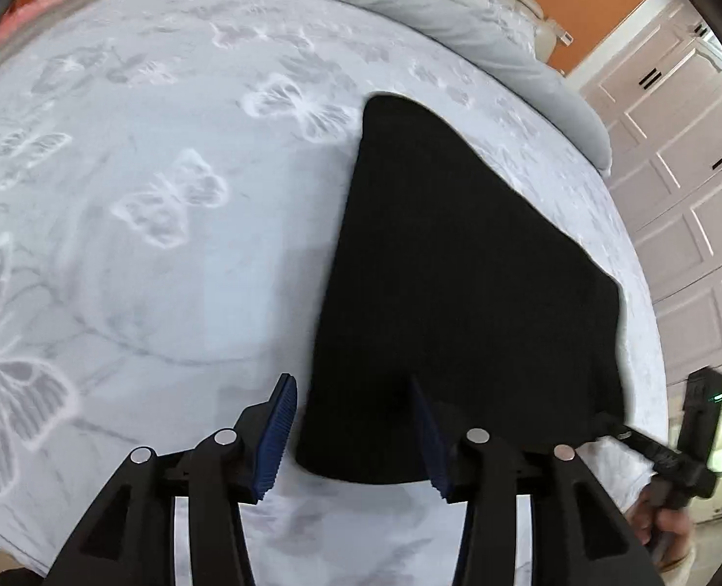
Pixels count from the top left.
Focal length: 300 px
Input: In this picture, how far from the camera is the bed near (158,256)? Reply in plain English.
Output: Looks like 5.4 inches.
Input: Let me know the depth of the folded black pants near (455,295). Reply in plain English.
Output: It's roughly 7.1 inches from the lens.
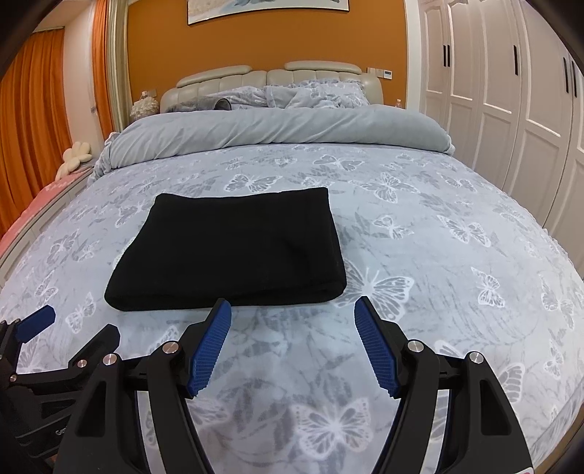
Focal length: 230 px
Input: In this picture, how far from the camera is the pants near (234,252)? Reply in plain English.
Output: Looks like 10.0 inches.
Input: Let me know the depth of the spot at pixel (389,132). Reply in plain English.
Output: It's roughly 30.0 inches from the lens.
